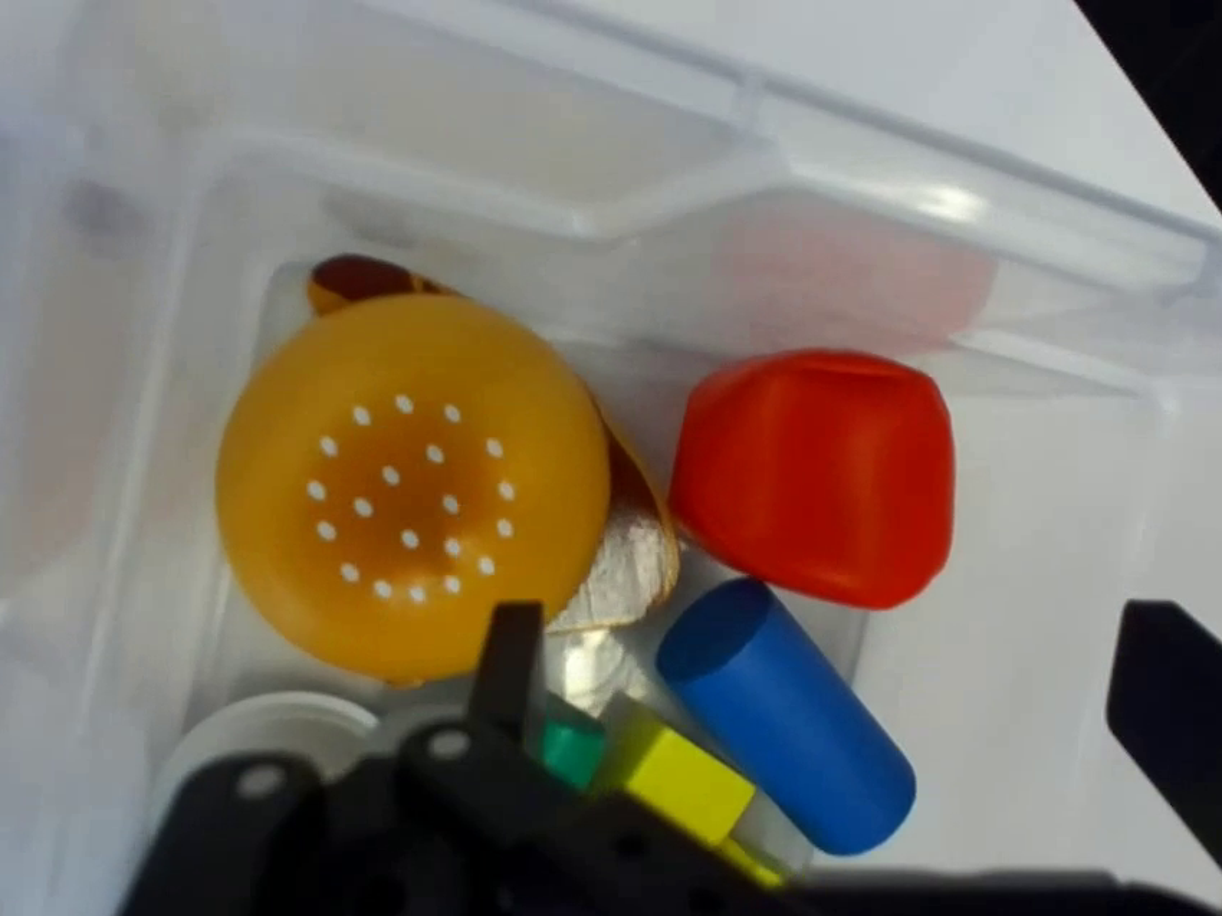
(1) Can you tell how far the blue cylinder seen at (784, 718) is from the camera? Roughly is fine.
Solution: 22 cm
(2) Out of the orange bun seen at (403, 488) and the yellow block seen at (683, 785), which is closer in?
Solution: the orange bun
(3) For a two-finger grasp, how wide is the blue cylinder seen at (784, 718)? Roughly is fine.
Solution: 3 cm
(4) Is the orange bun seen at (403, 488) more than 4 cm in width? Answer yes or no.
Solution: yes
